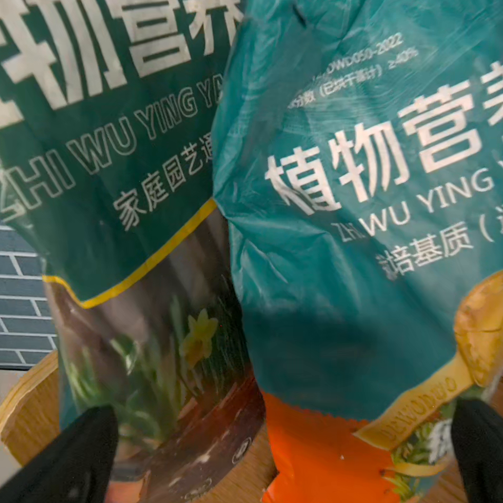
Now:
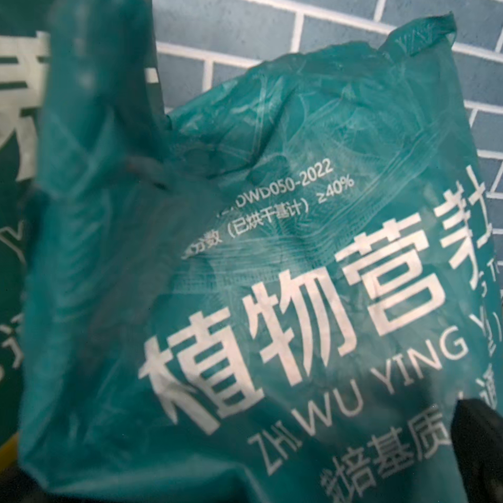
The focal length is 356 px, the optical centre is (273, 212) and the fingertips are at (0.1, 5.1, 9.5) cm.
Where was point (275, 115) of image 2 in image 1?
out of view
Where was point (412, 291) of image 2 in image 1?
[454, 141]
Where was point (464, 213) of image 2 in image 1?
out of view
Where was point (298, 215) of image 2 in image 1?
[373, 78]
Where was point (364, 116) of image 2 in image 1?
out of view
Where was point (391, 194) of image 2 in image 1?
[447, 64]
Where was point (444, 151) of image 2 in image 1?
[500, 29]
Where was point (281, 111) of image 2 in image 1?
out of view
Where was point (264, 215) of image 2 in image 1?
[347, 80]
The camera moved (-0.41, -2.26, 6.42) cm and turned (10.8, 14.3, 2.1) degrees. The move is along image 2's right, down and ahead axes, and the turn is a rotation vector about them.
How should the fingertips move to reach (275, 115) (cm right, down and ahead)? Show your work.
In image 1: out of view, so can't triangulate
Depth by eye ≈ 10.4 cm
Right of the camera ≈ 0.1 cm
Down from the camera ≈ -2.6 cm
Offset = (right, down, depth) − fingertips = (0.1, -2.6, 10.4) − (0.1, 5.1, 9.5) = (0.0, -7.7, 0.9) cm
Between the fingers? no
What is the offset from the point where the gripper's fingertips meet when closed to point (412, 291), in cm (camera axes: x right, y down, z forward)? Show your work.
In image 1: (454, 141)
Lens distortion: small, but non-square pixels can throw off triangulation
Depth by eye ≈ 9.9 cm
Right of the camera ≈ 3.8 cm
Down from the camera ≈ 2.0 cm
Offset = (right, down, depth) − fingertips = (3.8, 2.0, 9.9) − (0.1, 5.1, 9.5) = (3.7, -3.1, 0.4) cm
Between the fingers? no
